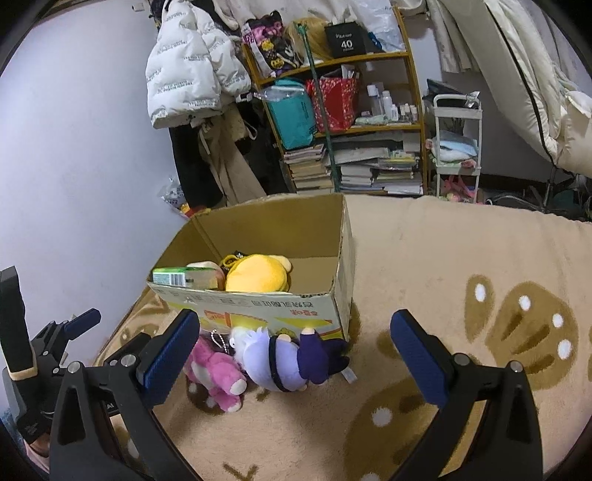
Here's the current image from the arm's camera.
Q: Is the open cardboard box @ (x=259, y=303) nearer than 83 mm to the camera or not?
A: No.
Q: What's the camera-distance offset of the spot at pixel (x=189, y=82) beyond the purple-and-white plush doll @ (x=285, y=359)? No need to be exact. Use a full sentence.
A: Behind the purple-and-white plush doll @ (x=285, y=359), at a greater camera distance, sits the spot at pixel (x=189, y=82), by 413 mm.
Q: From where this photo was taken, how far away is the pink plush bear @ (x=218, y=373)? No need to be exact. Use a full sentence.
A: From the look of it, the pink plush bear @ (x=218, y=373) is 209 mm from the camera.
Q: Does the green packet @ (x=174, y=275) appear closer to the camera than the yellow plush @ (x=257, y=275) in this picture?
A: Yes.
Q: Estimate the true distance between the spot at pixel (x=112, y=315) and the pink plush bear @ (x=218, y=373). No need to be exact. Use a full sentence.
A: The segment joining the spot at pixel (x=112, y=315) and the pink plush bear @ (x=218, y=373) has a length of 1132 mm.
